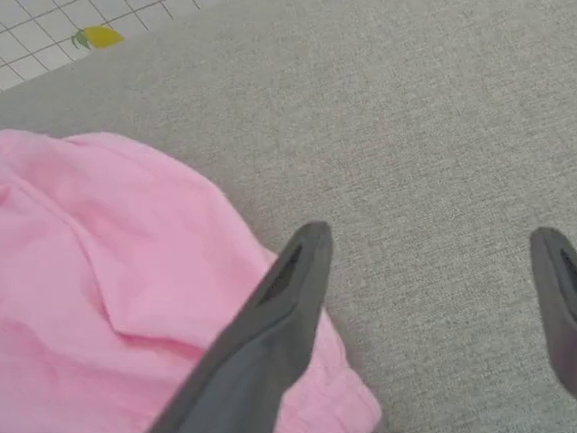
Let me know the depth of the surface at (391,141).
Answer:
Looks like 22.4 centimetres.
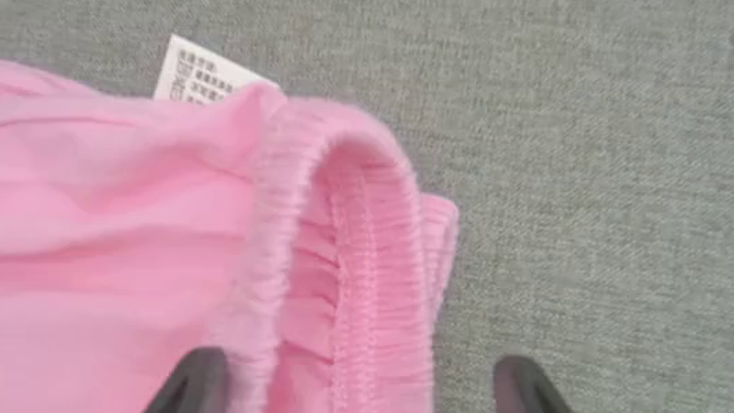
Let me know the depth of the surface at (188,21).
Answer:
Looks like 17.4 centimetres.
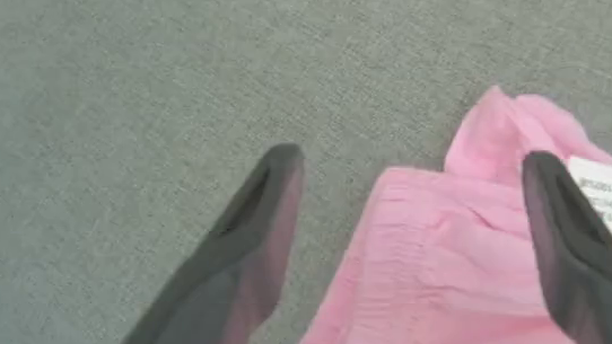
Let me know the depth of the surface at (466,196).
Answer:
Looks like 17.9 centimetres.
